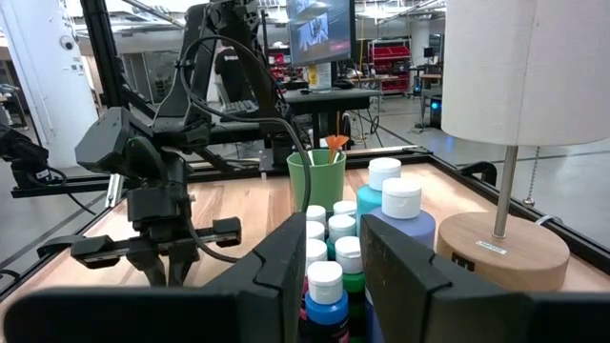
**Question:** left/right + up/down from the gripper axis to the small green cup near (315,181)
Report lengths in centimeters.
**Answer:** Right by 0.1 cm / down by 10.6 cm

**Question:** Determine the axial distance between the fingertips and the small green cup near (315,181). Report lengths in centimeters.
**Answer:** 30.2 cm

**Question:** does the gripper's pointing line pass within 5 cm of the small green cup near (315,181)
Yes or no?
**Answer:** No

